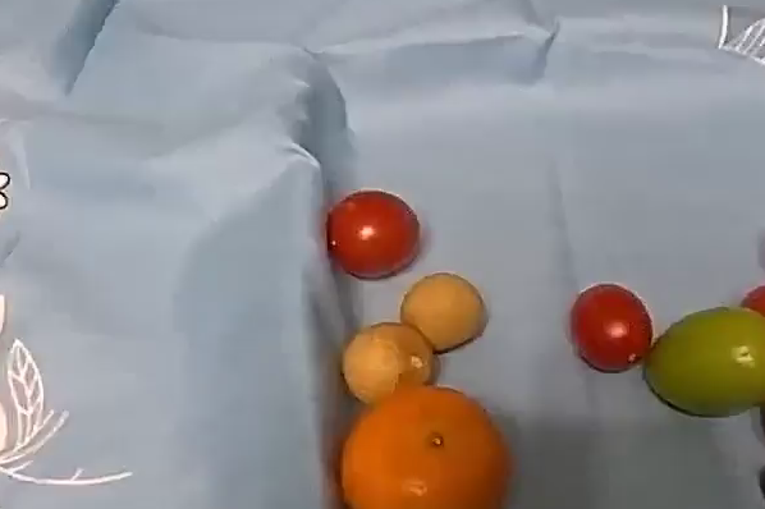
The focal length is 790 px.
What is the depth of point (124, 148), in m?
0.28
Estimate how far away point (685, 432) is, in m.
0.24
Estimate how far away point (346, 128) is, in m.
0.32
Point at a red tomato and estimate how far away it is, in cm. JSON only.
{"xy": [374, 232], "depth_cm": 26.2}
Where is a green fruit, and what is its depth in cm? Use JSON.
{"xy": [708, 365], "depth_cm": 22.4}
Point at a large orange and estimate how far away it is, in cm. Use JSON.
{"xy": [424, 458], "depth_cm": 19.4}
